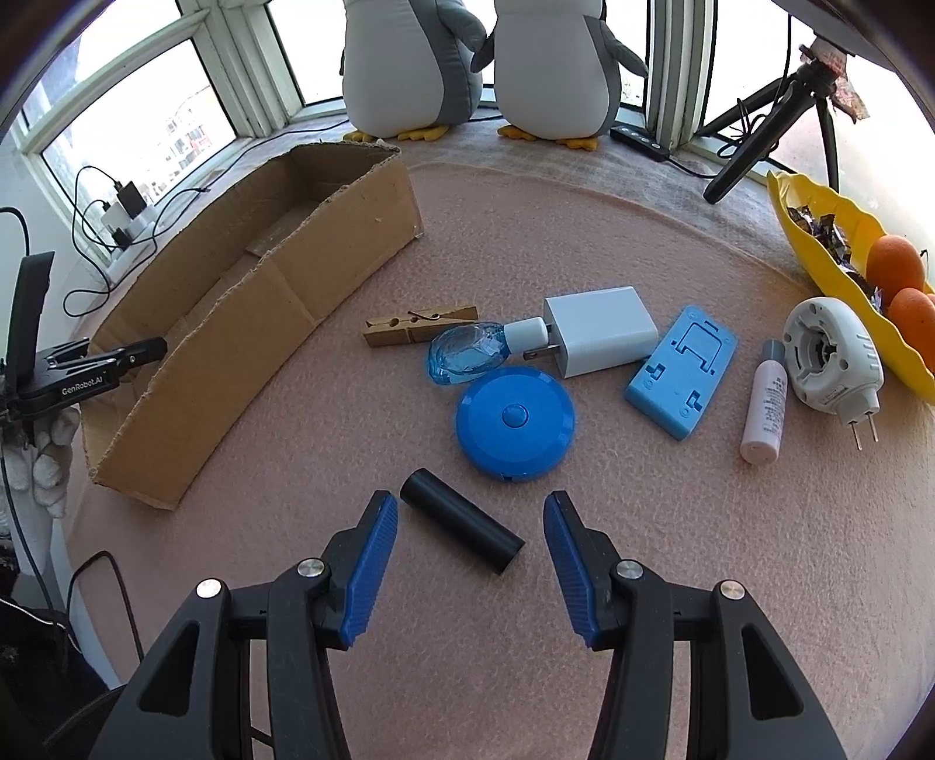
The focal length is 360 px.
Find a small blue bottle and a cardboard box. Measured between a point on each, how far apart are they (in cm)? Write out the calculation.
Small blue bottle: at (466, 352), depth ≈ 15.5 cm
Cardboard box: at (255, 273), depth ≈ 13.9 cm
Offset in the image plane ≈ 10.6 cm
Depth offset = 15.5 - 13.9 = 1.6 cm
Total distance = sqrt(offset in the image plane^2 + depth offset^2) = sqrt(10.6^2 + 1.6^2) = 10.7 cm
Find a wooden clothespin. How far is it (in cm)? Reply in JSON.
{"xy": [420, 325], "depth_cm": 17.5}
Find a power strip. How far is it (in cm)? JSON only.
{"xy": [621, 133], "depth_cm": 27.0}
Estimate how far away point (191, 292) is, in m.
0.234
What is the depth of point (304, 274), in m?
0.165
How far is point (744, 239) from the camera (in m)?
0.199
